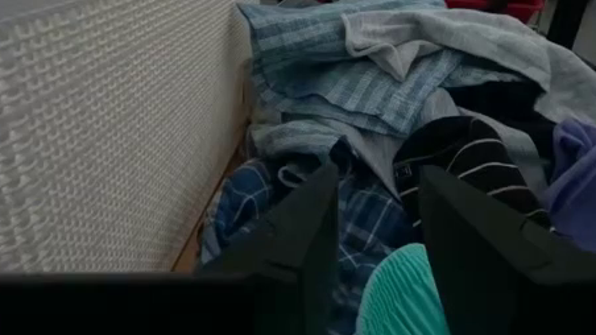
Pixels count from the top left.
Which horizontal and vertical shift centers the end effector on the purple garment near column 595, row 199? Right by 15.9 cm, down by 9.8 cm.
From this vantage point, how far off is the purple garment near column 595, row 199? 28.5 cm.
